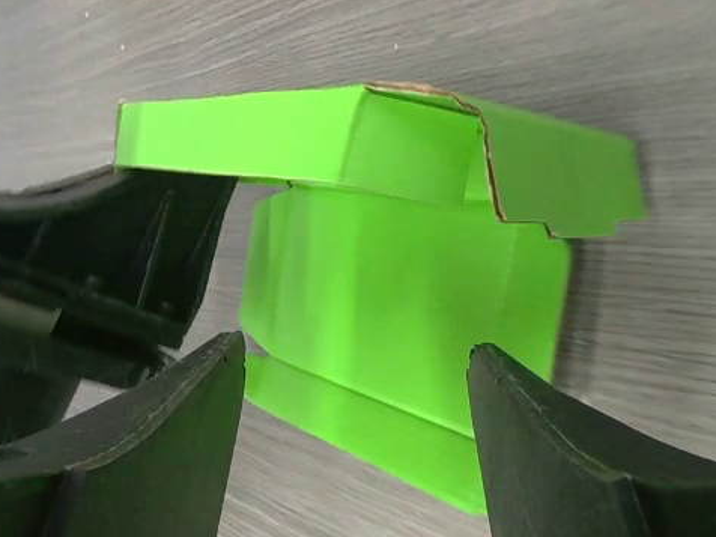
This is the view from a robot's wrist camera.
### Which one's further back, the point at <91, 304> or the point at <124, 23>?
The point at <124, 23>

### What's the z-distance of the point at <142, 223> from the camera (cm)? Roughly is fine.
Roughly 21 cm

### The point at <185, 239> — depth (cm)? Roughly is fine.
Roughly 23 cm

